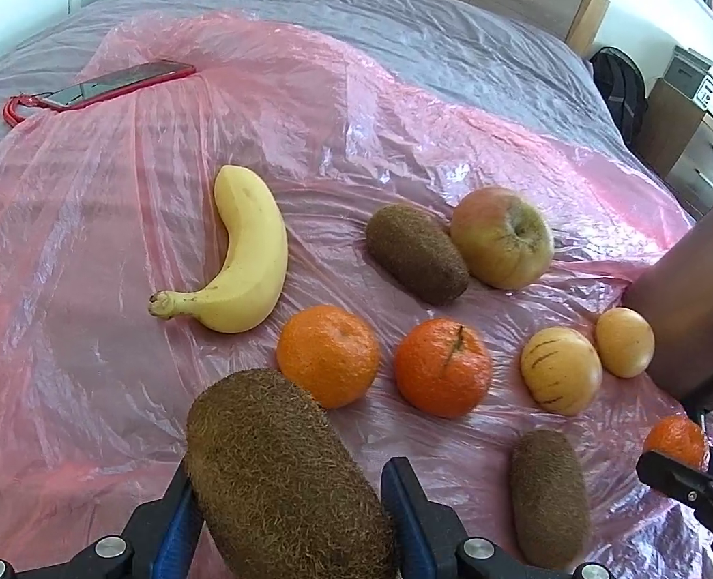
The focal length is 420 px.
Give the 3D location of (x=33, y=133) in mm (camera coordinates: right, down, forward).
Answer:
(-232, -132, 231)

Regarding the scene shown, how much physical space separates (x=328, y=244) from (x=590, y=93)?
4.725ft

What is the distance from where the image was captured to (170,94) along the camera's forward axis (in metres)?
0.31

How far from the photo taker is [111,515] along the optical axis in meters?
0.10

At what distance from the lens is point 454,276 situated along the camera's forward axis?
23.2cm

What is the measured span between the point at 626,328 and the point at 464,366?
17.3cm

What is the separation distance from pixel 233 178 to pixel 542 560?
253 mm

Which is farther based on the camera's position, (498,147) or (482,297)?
(498,147)

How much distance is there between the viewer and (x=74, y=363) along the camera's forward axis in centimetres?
13.9

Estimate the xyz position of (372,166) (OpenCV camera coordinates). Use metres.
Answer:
(0.013, -0.088, 0.290)

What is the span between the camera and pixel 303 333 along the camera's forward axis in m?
0.17

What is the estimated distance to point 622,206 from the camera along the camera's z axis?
44.6cm

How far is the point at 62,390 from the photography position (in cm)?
12.9

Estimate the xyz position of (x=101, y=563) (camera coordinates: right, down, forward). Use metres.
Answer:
(-0.047, 0.050, 0.055)

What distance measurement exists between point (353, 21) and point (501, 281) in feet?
2.43

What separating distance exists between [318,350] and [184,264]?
0.269 feet

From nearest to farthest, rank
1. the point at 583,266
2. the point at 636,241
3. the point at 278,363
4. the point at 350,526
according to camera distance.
the point at 350,526 < the point at 278,363 < the point at 583,266 < the point at 636,241

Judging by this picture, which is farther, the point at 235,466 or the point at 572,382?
the point at 572,382

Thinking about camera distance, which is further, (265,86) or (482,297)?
(265,86)

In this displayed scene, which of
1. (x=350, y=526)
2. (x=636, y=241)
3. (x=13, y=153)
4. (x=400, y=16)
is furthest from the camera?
(x=400, y=16)

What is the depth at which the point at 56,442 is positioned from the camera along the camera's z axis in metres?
0.11

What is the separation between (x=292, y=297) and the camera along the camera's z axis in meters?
0.21

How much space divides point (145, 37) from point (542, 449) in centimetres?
56.6
